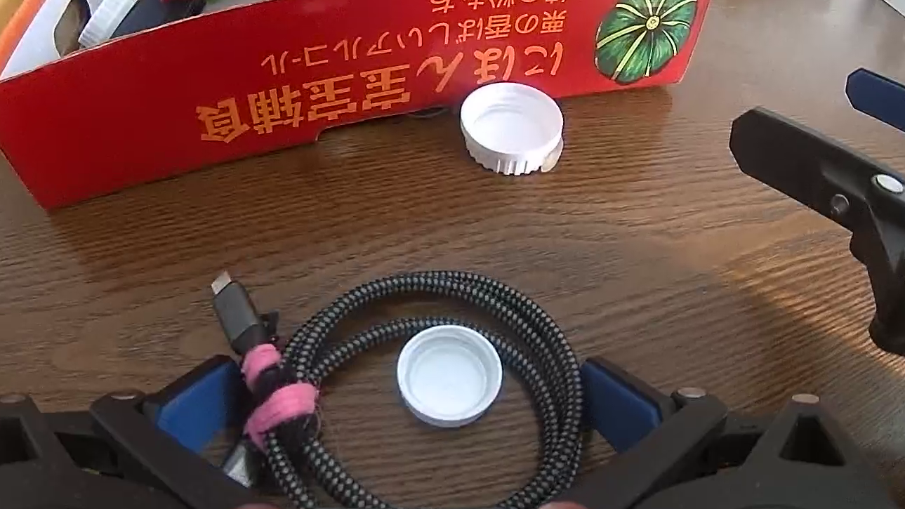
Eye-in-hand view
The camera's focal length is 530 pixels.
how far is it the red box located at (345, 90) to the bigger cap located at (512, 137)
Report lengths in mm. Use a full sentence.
Measured point to point, the red box located at (345, 90) and the bigger cap located at (512, 137) are 69mm apart.
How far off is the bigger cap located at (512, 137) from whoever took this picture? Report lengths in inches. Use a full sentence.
The depth of the bigger cap located at (512, 137) is 8.1in.
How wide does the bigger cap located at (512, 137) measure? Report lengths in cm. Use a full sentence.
Width-wise, the bigger cap located at (512, 137) comes in at 4.2cm.
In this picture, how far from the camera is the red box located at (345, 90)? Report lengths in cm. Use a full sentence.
The estimated depth of the red box located at (345, 90) from the camera is 19.9cm.
